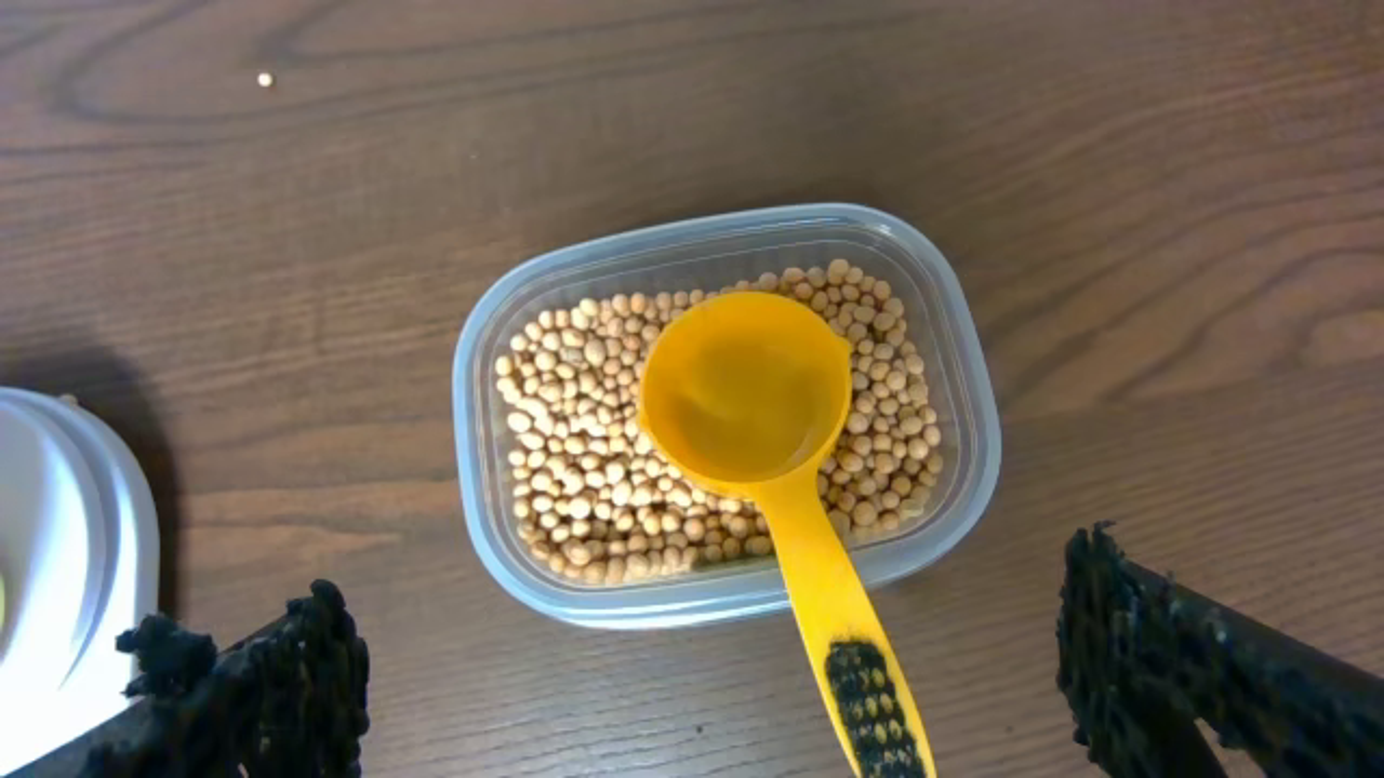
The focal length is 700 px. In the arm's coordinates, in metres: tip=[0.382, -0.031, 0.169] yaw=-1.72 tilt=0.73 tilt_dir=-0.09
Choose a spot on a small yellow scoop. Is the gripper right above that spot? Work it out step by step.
Small yellow scoop: pixel (747, 370)
Where the gripper would land: (705, 620)
Error right in the image ≈ 0.014 m
Error up in the image ≈ 0.079 m
Image right, in the arm's axes = (cos(yaw), sin(yaw)) = (cos(-1.72), sin(-1.72)) = (-0.149, -0.989)
Image up, in the arm's axes = (-sin(yaw), cos(yaw)) = (0.989, -0.149)
Move = error right × image right + error up × image up = 0.014 × (-0.149, -0.989) + 0.079 × (0.989, -0.149) = (0.076, -0.026) m
New position = tip + move = (0.382, -0.031) + (0.076, -0.026) = (0.458, -0.057) m
Distance to move = √(0.076² + (-0.026)²) = 0.080 m
Lined up (within 0.02 m)? 0.080 ≥ 0.02, so no
